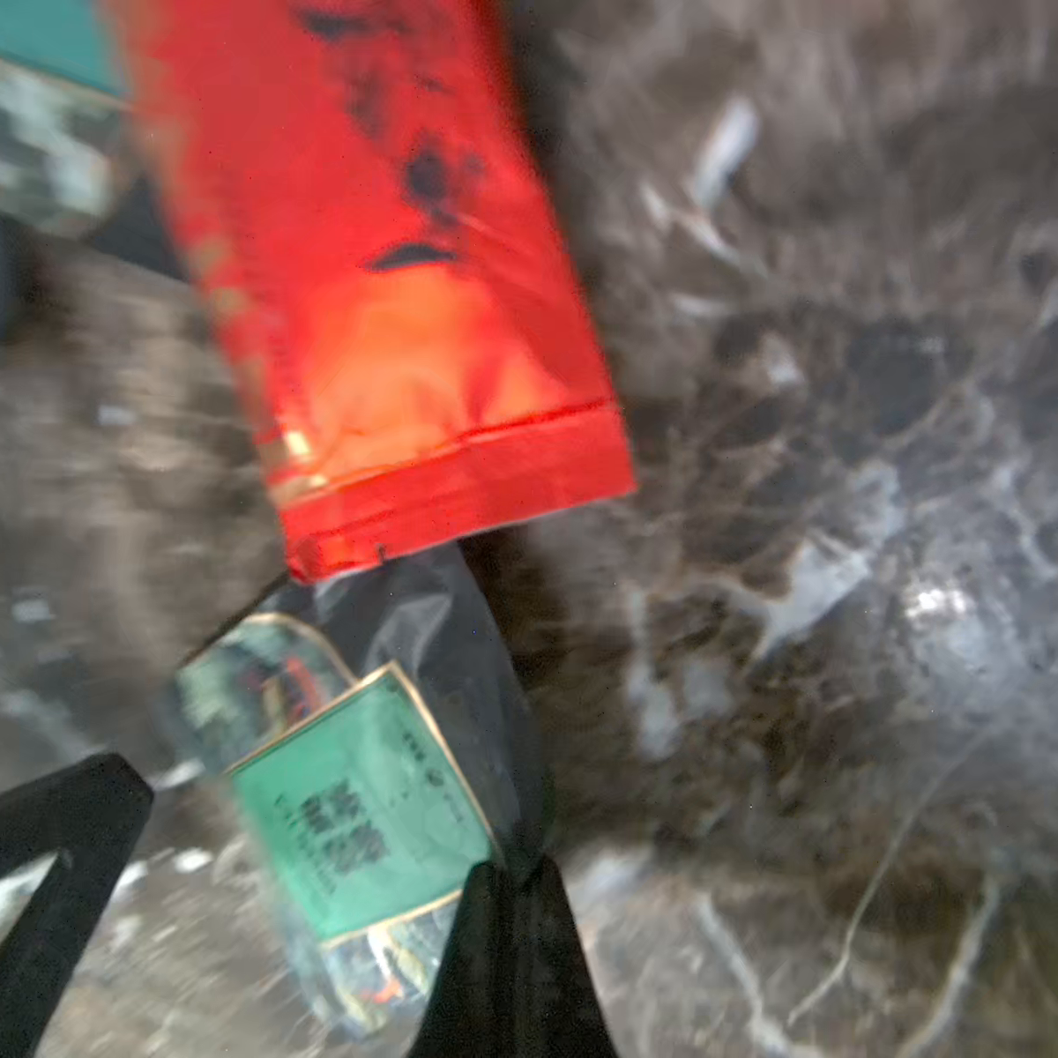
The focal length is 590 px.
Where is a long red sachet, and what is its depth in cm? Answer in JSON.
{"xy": [357, 204], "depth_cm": 7.6}
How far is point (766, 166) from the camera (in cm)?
7.4
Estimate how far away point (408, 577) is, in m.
0.091
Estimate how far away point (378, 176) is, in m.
0.075
